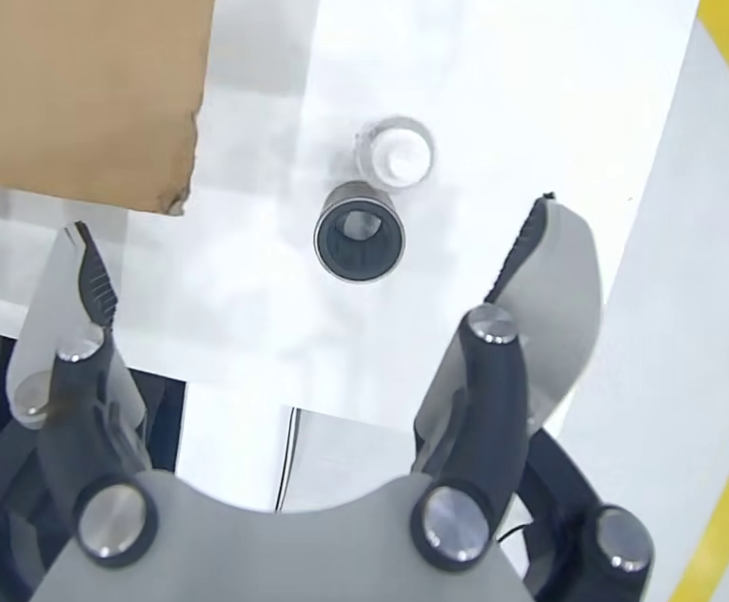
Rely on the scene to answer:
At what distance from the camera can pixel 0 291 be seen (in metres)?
0.345

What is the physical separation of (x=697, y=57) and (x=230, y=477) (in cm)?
106.1

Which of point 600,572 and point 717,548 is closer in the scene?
point 600,572

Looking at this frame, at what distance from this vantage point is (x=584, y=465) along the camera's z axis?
3.530 feet

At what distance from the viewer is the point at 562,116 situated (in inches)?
11.68

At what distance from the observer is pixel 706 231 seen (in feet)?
2.943

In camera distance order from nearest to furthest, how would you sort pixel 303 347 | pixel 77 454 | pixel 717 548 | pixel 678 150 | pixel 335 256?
pixel 77 454 < pixel 335 256 < pixel 303 347 < pixel 678 150 < pixel 717 548

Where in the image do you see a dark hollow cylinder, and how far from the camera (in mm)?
(360, 236), 276 mm

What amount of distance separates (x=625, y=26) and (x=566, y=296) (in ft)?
0.914

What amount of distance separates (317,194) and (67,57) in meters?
0.192

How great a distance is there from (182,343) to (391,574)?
33.5cm

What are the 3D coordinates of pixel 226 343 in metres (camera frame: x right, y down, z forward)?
(-0.111, 0.033, 0.362)

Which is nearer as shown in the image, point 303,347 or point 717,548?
point 303,347

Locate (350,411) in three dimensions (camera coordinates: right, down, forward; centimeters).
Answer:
(-1.4, 8.5, 38.4)

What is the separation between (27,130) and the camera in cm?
15.0

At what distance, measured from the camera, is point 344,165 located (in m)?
0.309

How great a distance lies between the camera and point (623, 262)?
920mm

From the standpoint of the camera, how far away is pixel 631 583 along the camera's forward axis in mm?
81
